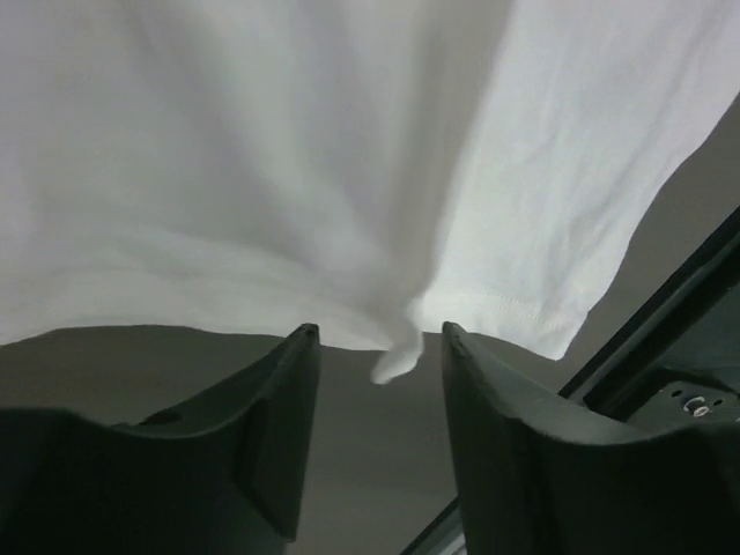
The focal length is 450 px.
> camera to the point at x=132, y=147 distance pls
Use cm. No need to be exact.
The depth is 14 centimetres.
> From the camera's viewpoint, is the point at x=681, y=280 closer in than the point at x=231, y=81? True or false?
false
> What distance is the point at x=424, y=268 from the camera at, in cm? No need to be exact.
Around 19 centimetres.
